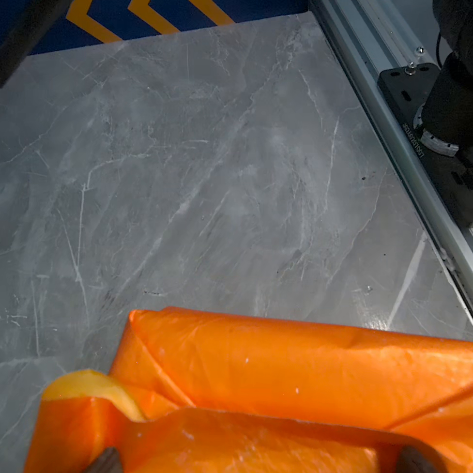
To aim directly at the paper at pixel x=309, y=368, the end effector must shift, in its own camera frame, up.
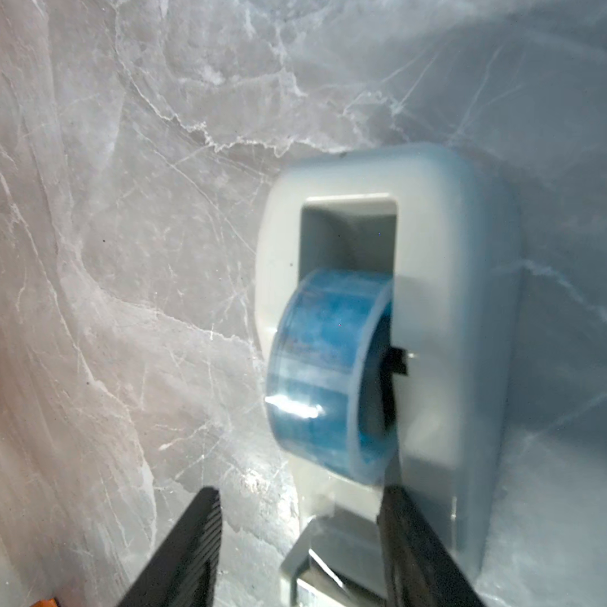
To aim directly at the blue roll at pixel x=325, y=371, the end effector must shift, in its own camera frame, up.
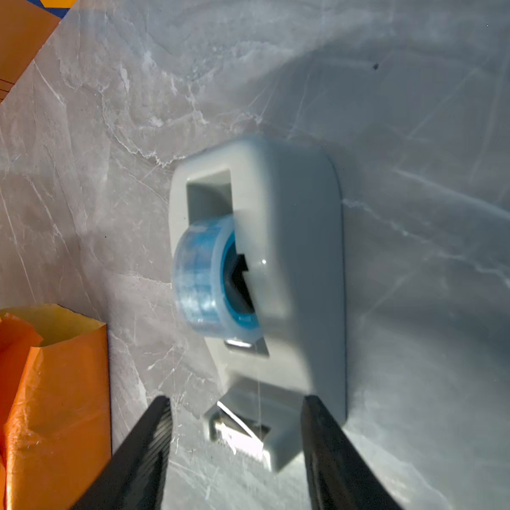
To aim directly at the white tape dispenser at pixel x=295, y=246, the end effector must shift, in its own camera frame, up.
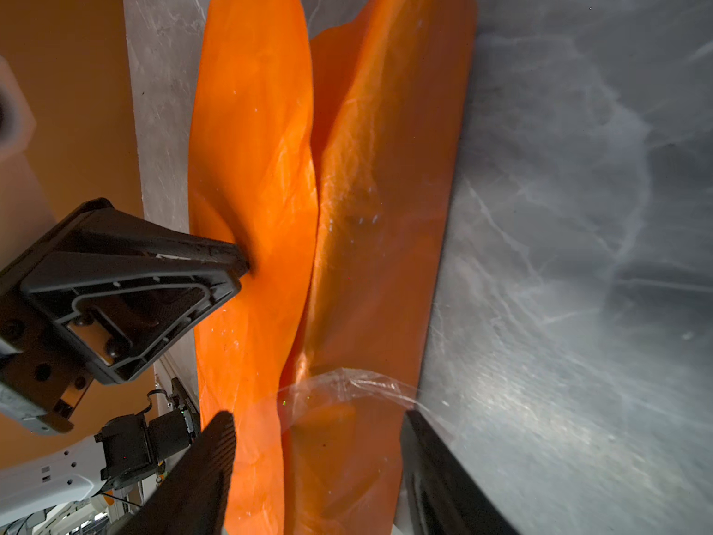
To aim directly at the paper at pixel x=257, y=148, the end effector must shift, in its own camera frame, up.
